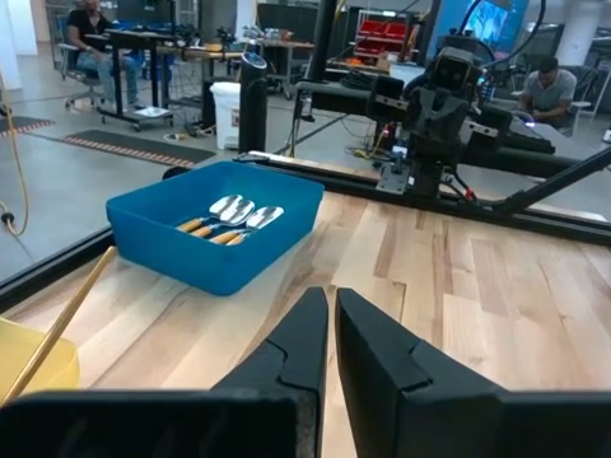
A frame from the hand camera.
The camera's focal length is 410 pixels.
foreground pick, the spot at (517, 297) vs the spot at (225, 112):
spot at (517, 297)
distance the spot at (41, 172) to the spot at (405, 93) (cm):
324
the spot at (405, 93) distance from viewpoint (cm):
59
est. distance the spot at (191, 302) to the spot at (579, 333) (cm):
42
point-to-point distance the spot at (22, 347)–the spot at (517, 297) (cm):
52
